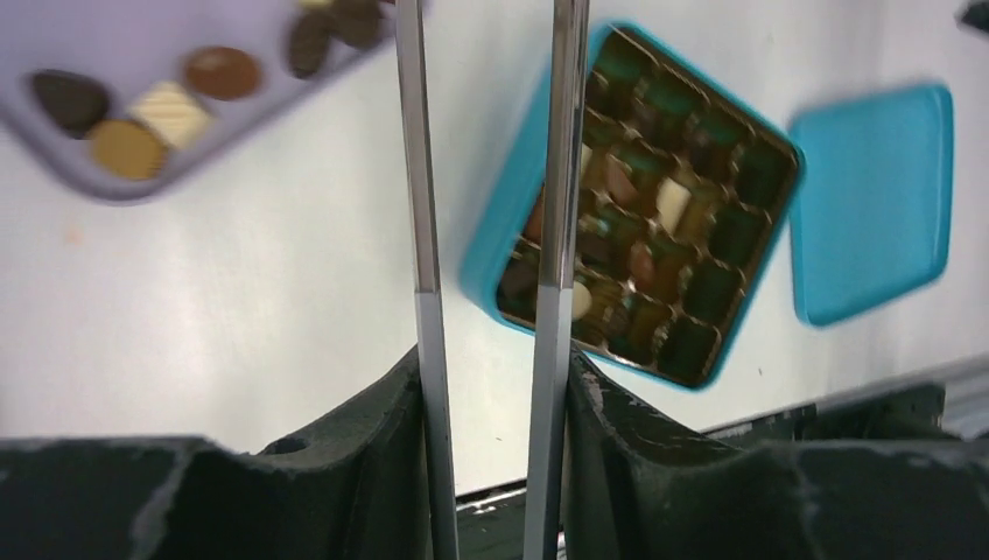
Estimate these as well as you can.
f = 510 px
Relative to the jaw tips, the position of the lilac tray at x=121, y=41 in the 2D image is higher.
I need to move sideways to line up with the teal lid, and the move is 33 centimetres right.
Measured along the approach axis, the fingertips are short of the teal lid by 24 centimetres.
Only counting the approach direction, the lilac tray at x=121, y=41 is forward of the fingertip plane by 17 centimetres.
